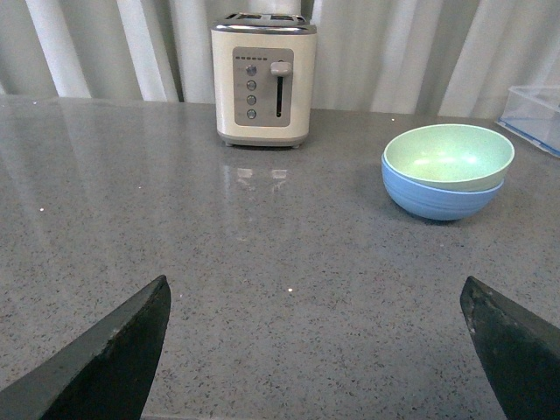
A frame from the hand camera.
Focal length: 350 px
Depth-wise, of the spot at pixel (x=63, y=301) and the spot at pixel (x=104, y=149), the nearer is the spot at pixel (x=63, y=301).
In camera coordinates, the spot at pixel (x=452, y=150) has a depth of 44.2 cm.
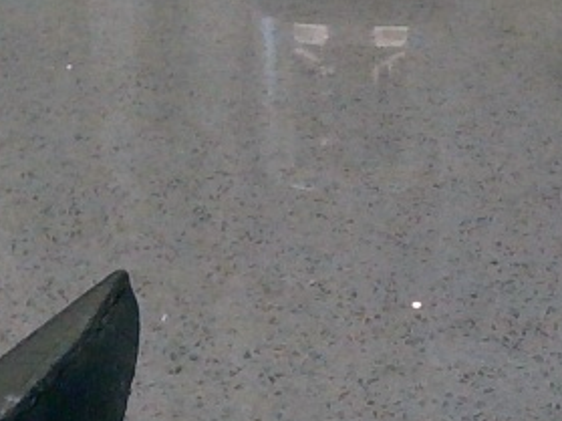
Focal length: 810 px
Depth-wise, of the spot at pixel (x=208, y=238) and the spot at pixel (x=516, y=49), the nearer is the spot at pixel (x=208, y=238).
In camera coordinates, the spot at pixel (x=532, y=204) has a depth of 35.1 cm.
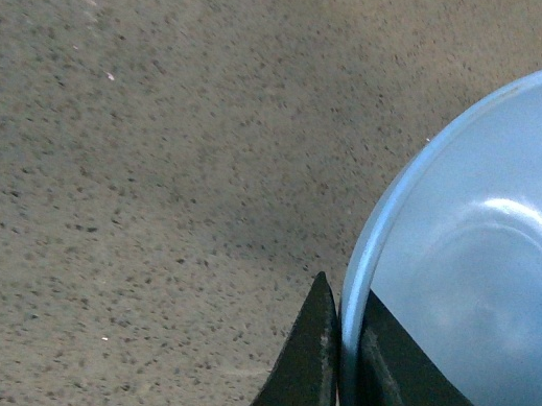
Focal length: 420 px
Depth-wise, of the spot at pixel (x=316, y=345) and the spot at pixel (x=120, y=319), the nearer is the spot at pixel (x=316, y=345).
In camera coordinates, the spot at pixel (x=72, y=277) has a depth of 17.7 cm.
